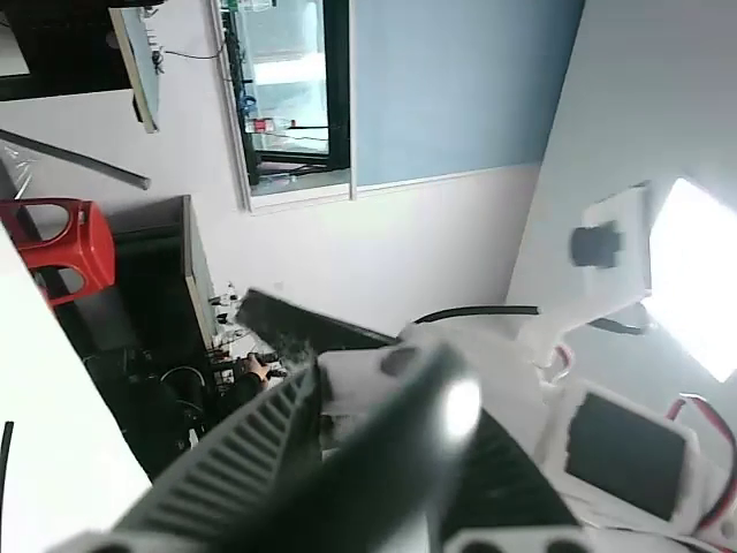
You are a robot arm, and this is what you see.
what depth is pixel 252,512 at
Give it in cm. About 8.4cm from the camera.
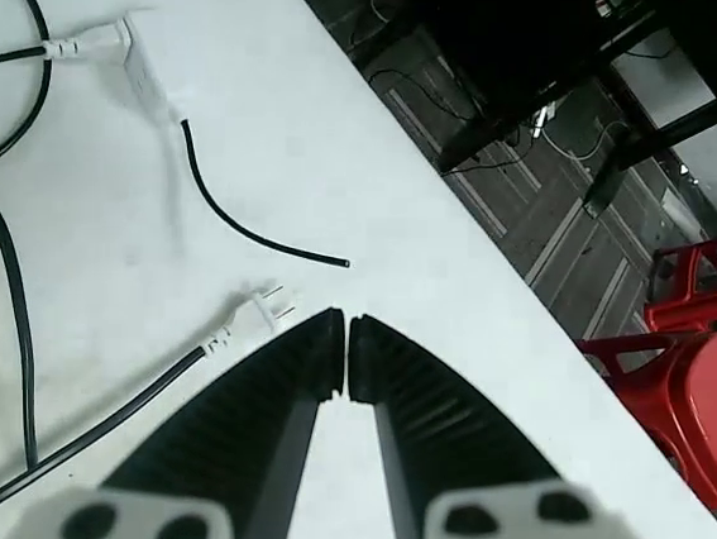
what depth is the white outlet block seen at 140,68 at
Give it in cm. About 30.6cm from the camera.
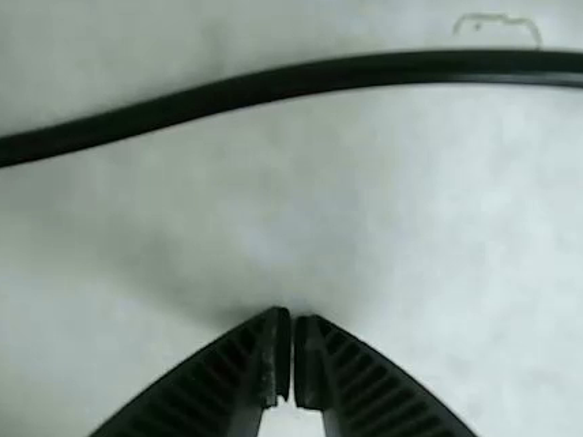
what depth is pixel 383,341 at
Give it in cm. About 12.1cm from the camera.
